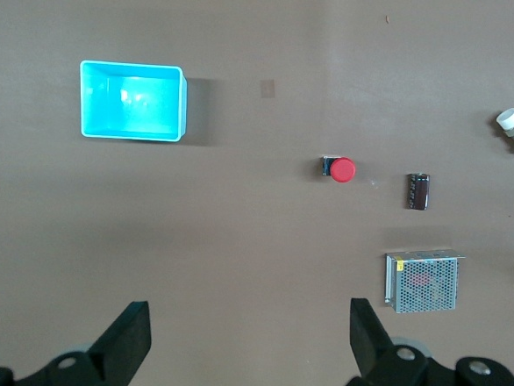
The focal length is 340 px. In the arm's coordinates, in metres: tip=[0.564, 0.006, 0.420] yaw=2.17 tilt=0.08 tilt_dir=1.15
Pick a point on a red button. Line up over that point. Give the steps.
Red button: pixel (342, 170)
Going straight down, the gripper lands at: (257, 177)
Gap right in the image ≈ 0.130 m
Gap up in the image ≈ 0.019 m
Image right, in the arm's axes = (cos(yaw), sin(yaw)) = (cos(2.17), sin(2.17)) = (-0.564, 0.826)
Image up, in the arm's axes = (-sin(yaw), cos(yaw)) = (-0.826, -0.564)
Move = gap right · image right + gap up · image up = 0.130 · (-0.564, 0.826) + 0.019 · (-0.826, -0.564) = (-0.089, 0.097) m
Target = tip + move = (0.564, 0.006) + (-0.089, 0.097) = (0.475, 0.103) m
Length of the move = √((-0.089)² + 0.097²) = 0.132 m
Already lined up (within 0.02 m)? 0.132 ≥ 0.02, so no
